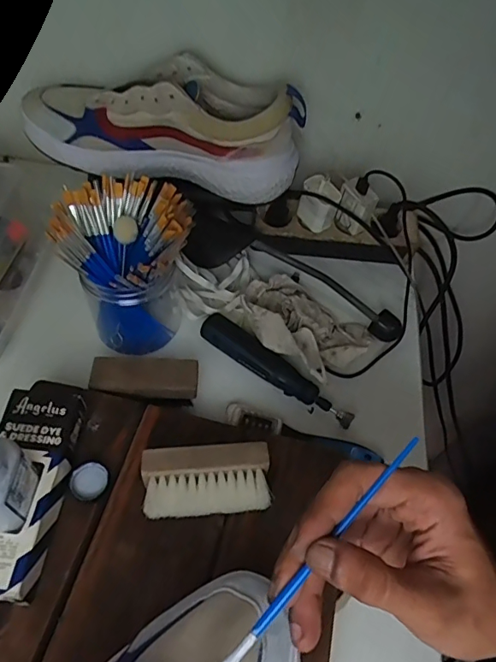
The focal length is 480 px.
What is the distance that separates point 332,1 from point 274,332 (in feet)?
1.037

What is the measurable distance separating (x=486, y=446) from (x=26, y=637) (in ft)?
3.131

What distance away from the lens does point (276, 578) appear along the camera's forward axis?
0.243 meters

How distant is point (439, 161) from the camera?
571 mm

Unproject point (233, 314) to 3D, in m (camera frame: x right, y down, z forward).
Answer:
(-0.016, -0.018, 0.525)

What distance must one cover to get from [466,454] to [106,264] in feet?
2.964

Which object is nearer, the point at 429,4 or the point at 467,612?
the point at 467,612

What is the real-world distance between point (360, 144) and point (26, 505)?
54.6cm

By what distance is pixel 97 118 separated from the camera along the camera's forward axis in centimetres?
48.6

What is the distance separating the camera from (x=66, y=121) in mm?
494

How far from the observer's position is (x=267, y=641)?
0.875 ft

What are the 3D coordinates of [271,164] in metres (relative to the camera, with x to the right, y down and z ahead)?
(0.025, -0.174, 0.502)

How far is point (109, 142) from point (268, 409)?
32.1cm

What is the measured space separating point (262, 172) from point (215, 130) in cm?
6.5

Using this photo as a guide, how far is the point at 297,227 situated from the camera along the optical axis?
22.24 inches

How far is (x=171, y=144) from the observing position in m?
0.493

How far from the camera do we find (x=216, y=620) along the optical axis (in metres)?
0.272

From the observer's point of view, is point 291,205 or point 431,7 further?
point 291,205

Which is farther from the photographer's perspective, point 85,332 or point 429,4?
point 85,332

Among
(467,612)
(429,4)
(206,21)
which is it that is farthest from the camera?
(206,21)

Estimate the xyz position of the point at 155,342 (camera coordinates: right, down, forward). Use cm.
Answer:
(-9.7, 1.2, 50.1)

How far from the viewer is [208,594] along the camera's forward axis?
0.957ft

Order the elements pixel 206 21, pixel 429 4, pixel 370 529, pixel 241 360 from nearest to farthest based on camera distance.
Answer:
1. pixel 370 529
2. pixel 429 4
3. pixel 241 360
4. pixel 206 21
